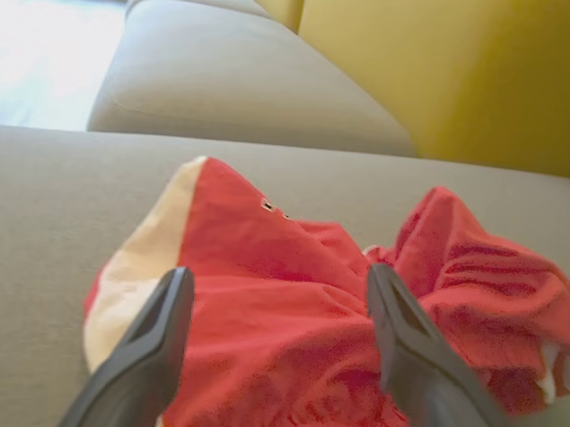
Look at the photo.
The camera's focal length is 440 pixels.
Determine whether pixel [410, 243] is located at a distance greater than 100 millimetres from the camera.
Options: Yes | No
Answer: Yes
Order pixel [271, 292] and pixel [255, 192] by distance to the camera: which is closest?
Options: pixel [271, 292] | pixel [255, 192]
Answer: pixel [271, 292]
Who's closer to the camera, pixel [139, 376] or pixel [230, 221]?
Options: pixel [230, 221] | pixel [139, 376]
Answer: pixel [139, 376]
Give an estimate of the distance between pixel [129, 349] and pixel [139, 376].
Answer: 7 millimetres.
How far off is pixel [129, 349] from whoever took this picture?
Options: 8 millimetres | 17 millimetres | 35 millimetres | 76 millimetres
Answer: 76 millimetres
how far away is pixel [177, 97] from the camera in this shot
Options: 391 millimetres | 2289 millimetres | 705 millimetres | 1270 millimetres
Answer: 705 millimetres
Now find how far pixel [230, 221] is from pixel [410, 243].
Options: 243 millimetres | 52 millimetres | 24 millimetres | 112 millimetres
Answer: 112 millimetres
